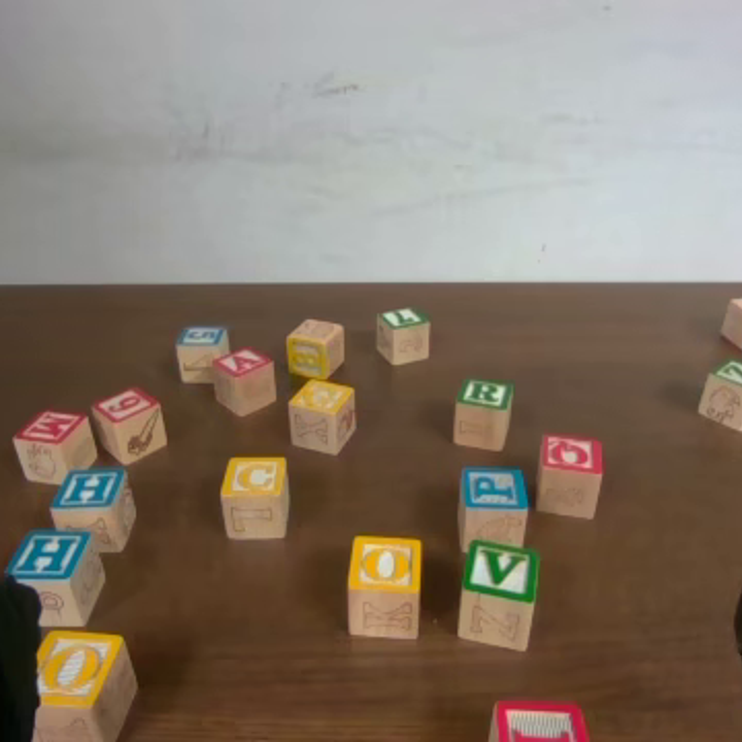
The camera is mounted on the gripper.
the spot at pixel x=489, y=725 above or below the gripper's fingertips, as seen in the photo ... below
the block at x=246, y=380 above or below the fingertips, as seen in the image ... above
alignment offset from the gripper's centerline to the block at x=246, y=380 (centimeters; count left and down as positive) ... (7.8, 12.2)
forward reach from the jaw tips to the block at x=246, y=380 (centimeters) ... 31.4
